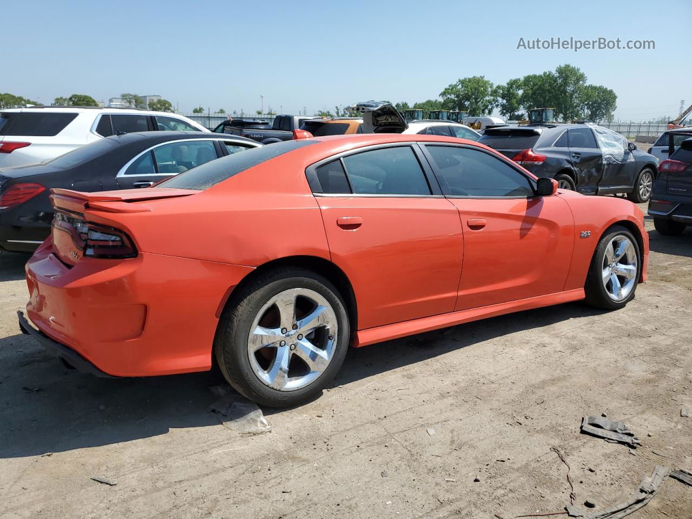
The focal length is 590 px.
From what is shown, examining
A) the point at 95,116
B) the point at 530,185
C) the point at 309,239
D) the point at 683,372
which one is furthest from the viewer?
the point at 95,116

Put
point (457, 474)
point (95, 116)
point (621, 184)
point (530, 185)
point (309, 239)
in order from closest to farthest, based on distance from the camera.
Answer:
point (457, 474) < point (309, 239) < point (530, 185) < point (95, 116) < point (621, 184)

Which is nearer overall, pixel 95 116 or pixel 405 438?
pixel 405 438

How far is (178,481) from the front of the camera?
2.69 metres

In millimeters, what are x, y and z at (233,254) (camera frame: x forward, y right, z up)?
(3088, -592, 24)

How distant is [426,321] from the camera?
3951 millimetres

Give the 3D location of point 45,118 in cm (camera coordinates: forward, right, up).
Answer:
(858, -440, 206)

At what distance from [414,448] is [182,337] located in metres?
1.32

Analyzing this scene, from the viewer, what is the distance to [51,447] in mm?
2949

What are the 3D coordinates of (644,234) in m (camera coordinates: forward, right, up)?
(5.38, 2.74, 0.23)

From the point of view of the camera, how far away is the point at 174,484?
8.73ft

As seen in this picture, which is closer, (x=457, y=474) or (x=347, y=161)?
(x=457, y=474)

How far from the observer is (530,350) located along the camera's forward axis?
170 inches

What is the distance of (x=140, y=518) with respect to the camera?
242 centimetres

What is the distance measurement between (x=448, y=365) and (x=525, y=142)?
23.8ft

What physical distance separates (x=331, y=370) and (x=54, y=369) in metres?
1.86

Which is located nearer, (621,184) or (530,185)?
(530,185)

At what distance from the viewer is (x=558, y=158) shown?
33.6 feet

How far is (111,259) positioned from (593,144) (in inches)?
399

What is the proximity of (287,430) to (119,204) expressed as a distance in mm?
1479

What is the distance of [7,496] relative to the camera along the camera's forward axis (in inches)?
101

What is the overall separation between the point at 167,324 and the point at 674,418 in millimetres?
2843

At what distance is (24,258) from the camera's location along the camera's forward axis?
711 centimetres
